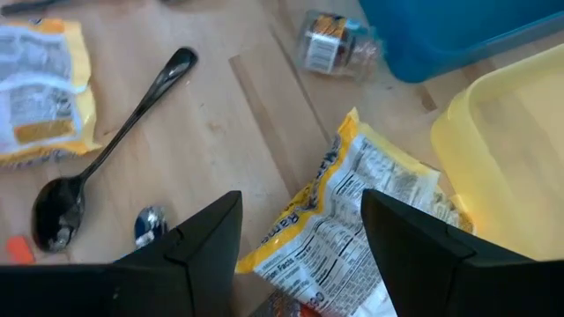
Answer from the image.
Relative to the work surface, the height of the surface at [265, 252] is 41 mm.
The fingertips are 110 mm off the work surface.
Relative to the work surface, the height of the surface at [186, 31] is 0 mm.
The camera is 221 mm above the work surface.
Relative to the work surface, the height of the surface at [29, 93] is 38 mm.
